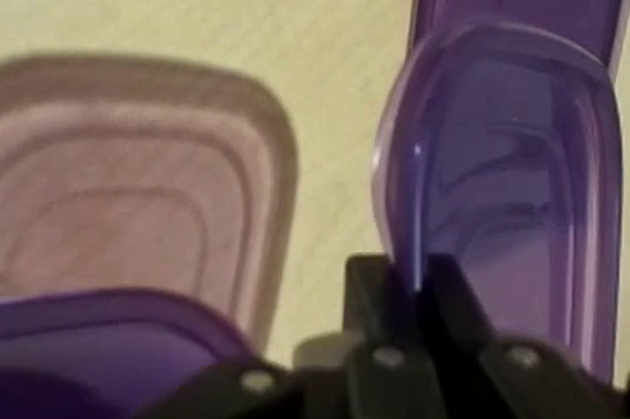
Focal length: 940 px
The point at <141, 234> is 0 mm above the tabletop.
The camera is 249 mm above the tabletop.
